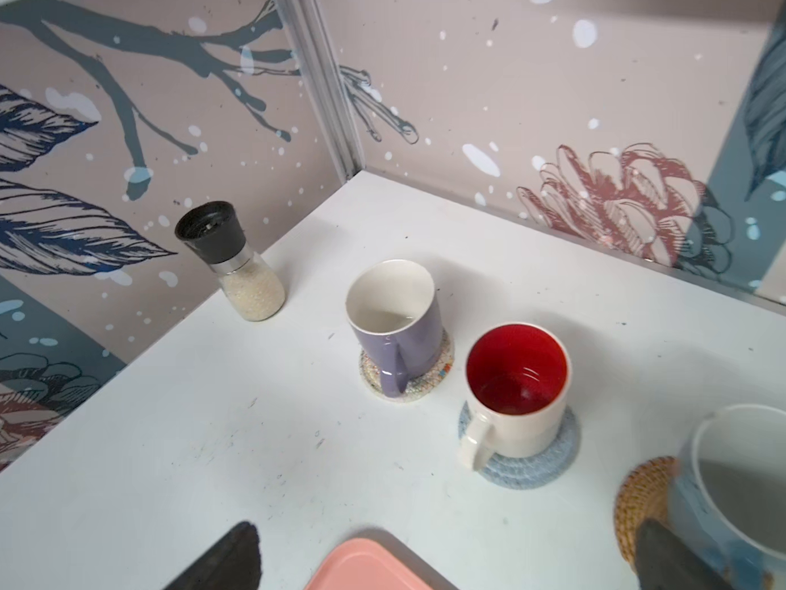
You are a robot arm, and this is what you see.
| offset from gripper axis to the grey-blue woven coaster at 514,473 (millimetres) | right by 59, down by 173 |
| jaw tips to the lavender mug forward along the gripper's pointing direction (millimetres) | 313 |
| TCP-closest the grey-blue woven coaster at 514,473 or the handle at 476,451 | handle |
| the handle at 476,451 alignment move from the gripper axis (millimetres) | right by 22, down by 124 |
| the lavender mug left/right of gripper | left |
